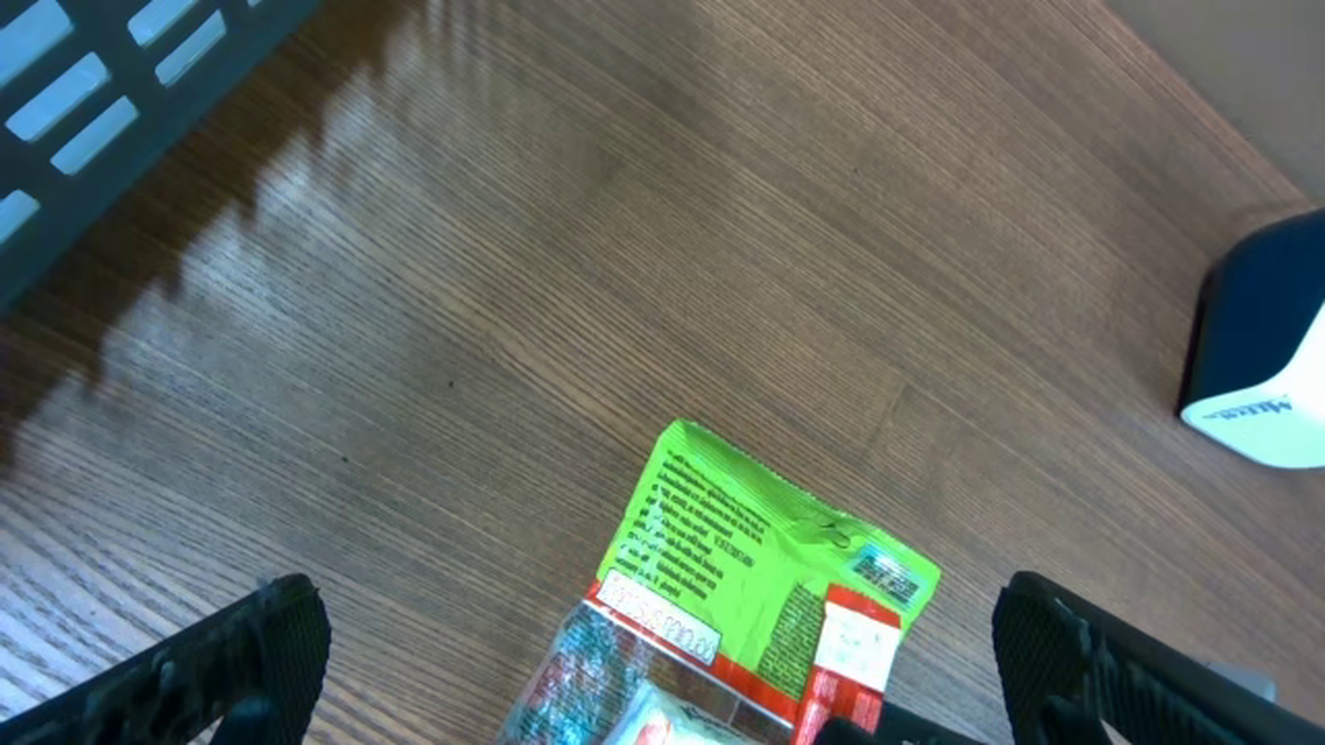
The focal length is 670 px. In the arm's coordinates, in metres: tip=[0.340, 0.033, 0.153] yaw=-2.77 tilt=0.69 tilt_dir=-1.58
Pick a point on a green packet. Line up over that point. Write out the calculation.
Green packet: pixel (733, 549)
Spot straight below the gripper: (529, 537)
Error right in the picture ≈ 0.074 m
Error up in the picture ≈ -0.004 m
Picture right, in the arm's axes = (cos(yaw), sin(yaw)) = (cos(-2.77), sin(-2.77)) = (-0.932, -0.363)
Picture up, in the arm's axes = (-sin(yaw), cos(yaw)) = (0.363, -0.932)
Move = error right × picture right + error up × picture up = 0.074 × (-0.932, -0.363) + (-0.004) × (0.363, -0.932) = (-0.070, -0.023) m
Target = tip + move = (0.340, 0.033) + (-0.070, -0.023) = (0.270, 0.010) m
Distance to move = √((-0.070)² + (-0.023)²) = 0.074 m
Lined up before the move (within 0.02 m)? 0.074 ≥ 0.02, so no
